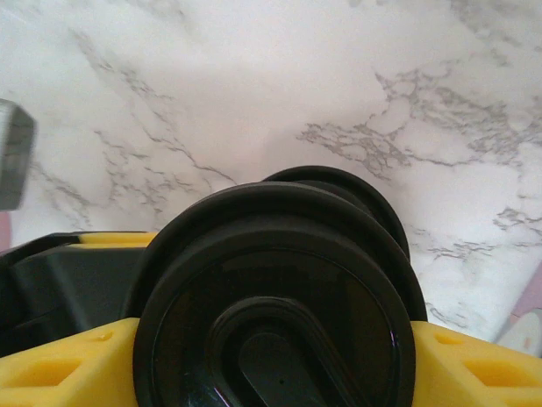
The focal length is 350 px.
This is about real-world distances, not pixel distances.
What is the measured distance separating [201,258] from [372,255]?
0.05 metres

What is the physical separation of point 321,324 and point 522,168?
16.0 centimetres

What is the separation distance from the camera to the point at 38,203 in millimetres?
269

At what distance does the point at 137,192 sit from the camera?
244 millimetres

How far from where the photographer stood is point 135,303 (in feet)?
0.31

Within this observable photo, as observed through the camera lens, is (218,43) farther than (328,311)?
Yes

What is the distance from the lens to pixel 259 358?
0.08 meters

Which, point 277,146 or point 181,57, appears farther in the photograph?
point 181,57

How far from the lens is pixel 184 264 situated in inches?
3.21

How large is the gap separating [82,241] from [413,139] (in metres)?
0.18

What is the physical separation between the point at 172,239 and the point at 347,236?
1.91 inches

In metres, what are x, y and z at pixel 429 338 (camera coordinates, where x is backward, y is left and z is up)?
(-0.078, -0.036, -0.031)

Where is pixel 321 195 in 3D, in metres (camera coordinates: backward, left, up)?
(-0.093, -0.014, 0.002)

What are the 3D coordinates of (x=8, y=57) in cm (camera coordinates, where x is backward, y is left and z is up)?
(-28.1, 21.5, 11.9)

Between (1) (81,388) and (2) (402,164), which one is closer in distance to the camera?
(1) (81,388)

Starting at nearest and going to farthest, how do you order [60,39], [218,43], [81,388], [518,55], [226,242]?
[81,388], [226,242], [518,55], [218,43], [60,39]

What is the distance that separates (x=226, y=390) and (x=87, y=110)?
24.6cm

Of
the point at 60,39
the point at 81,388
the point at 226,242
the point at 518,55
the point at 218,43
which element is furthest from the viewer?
the point at 60,39

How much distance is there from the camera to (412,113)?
0.19 metres

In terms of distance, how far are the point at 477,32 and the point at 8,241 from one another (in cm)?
35.6

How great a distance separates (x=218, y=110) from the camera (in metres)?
0.23

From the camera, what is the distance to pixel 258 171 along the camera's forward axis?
219 mm

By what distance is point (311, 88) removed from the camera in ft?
0.69
